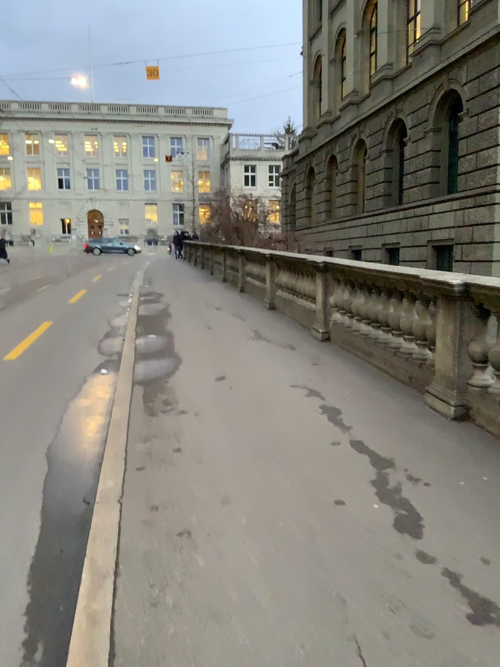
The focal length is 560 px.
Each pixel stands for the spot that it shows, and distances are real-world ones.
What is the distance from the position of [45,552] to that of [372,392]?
10.1ft

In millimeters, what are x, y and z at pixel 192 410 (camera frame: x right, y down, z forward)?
(-489, 651, 4729)

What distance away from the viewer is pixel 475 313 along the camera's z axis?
13.3 ft

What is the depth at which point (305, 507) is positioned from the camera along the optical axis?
3.07m

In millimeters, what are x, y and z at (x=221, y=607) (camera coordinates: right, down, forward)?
(-118, 1114, 2289)

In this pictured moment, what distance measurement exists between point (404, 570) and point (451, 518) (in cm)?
54

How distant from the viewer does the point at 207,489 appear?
10.9ft

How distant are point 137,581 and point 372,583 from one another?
1.02m

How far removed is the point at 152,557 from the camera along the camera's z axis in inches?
104

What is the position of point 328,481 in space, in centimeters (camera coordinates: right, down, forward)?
(47, 89, 337)

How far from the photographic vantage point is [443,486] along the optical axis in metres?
3.21

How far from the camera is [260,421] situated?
14.5 feet

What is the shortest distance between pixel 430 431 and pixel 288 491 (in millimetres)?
1340

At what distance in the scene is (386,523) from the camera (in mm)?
2857

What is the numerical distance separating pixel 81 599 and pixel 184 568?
0.45 m

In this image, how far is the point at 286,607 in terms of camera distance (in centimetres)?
228

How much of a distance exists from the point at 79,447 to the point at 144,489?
1.10 m

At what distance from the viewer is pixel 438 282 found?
14.5ft
